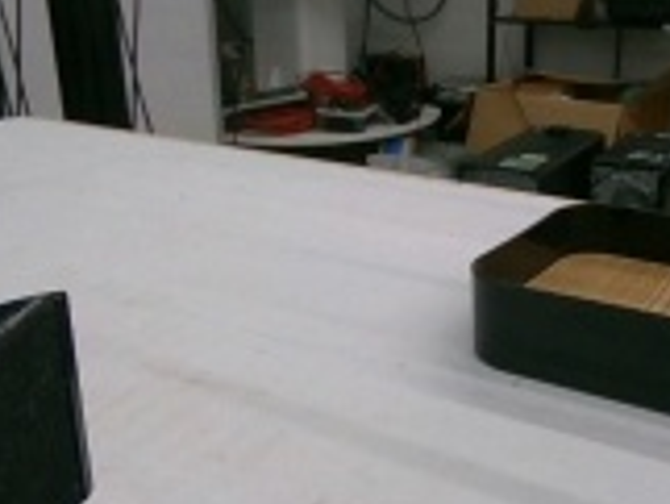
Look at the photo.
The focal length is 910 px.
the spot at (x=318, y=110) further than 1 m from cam yes
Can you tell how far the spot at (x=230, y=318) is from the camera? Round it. 0.3 m
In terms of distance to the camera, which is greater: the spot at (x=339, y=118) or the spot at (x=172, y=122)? the spot at (x=339, y=118)
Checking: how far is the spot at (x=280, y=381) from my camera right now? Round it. 0.3 m
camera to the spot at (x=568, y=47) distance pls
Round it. 3.1 m
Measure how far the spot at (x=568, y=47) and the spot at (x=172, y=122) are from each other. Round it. 1.4 m
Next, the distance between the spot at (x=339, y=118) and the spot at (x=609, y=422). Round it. 2.9 m
